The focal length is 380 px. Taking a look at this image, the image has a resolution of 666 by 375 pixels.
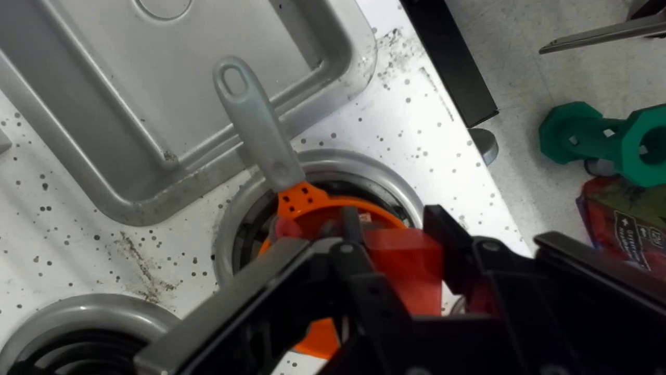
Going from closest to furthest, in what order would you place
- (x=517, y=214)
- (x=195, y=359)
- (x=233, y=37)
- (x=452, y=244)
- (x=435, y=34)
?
(x=195, y=359), (x=452, y=244), (x=233, y=37), (x=435, y=34), (x=517, y=214)

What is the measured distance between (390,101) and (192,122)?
15.2 cm

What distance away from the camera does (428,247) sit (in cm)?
14.1

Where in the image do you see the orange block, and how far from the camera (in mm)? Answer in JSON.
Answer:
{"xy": [405, 265], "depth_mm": 141}

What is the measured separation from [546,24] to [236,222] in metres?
0.88

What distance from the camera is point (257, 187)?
219 mm

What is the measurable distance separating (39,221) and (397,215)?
214mm

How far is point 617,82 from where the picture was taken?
87.0 cm

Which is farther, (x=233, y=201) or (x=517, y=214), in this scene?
(x=517, y=214)

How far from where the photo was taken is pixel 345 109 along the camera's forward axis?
22.7 cm

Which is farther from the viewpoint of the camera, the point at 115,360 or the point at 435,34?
the point at 435,34

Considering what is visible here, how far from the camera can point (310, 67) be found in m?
0.28

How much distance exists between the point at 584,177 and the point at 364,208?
0.94m

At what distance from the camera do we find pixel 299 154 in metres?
0.23

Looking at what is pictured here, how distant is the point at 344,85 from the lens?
22.1cm

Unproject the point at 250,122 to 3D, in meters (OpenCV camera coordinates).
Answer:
(-0.037, -0.030, 0.172)

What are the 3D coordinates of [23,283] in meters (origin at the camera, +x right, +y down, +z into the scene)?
(-0.193, 0.059, 0.238)

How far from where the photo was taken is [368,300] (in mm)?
91
